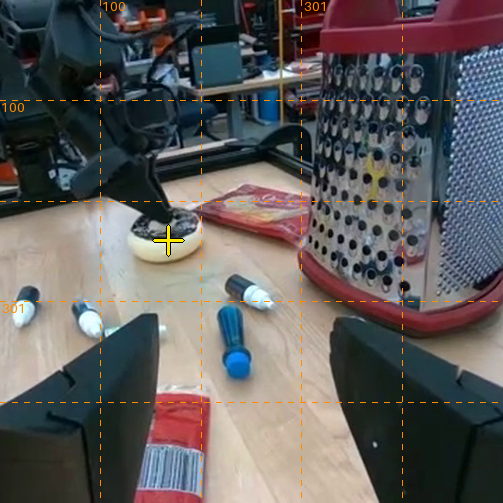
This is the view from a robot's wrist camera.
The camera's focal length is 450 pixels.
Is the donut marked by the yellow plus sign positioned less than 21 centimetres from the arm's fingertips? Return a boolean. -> false
